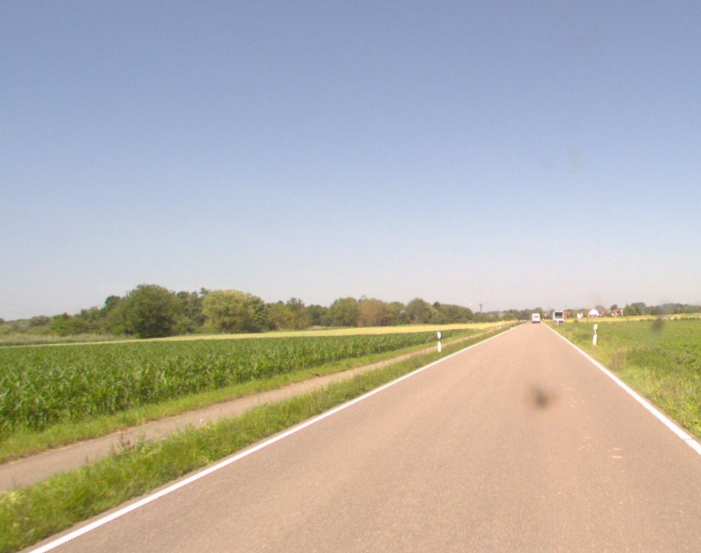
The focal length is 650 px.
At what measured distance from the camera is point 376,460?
7.22m

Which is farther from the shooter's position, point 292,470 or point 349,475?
point 292,470

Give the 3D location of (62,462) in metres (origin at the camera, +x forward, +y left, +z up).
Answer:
(10.69, 3.89, -2.66)

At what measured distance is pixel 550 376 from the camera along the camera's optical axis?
14936 millimetres

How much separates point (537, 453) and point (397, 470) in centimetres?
153

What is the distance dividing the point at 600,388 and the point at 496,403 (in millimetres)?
2842

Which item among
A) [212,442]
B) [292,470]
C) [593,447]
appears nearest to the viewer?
[593,447]

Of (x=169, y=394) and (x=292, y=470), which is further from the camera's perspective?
(x=169, y=394)

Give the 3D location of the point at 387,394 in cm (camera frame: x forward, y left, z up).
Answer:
(1412, -89, -249)

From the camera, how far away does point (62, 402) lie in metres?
14.3

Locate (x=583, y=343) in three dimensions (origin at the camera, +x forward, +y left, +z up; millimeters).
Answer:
(29699, -11214, -3118)

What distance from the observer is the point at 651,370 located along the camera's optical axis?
12.8 metres

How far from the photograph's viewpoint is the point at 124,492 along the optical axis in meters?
7.02

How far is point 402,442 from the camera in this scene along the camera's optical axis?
8.09m

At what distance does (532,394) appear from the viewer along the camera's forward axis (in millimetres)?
11668

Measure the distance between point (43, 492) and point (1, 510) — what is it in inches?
30.4

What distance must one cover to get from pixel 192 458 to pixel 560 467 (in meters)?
4.37

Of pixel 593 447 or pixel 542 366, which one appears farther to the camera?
pixel 542 366

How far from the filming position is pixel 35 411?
45.3 feet

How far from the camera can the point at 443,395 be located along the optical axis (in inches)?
504

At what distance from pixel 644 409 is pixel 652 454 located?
3.26 metres

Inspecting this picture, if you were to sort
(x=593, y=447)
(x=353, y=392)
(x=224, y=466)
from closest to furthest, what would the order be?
(x=593, y=447) < (x=224, y=466) < (x=353, y=392)

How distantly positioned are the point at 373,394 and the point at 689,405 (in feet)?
24.2
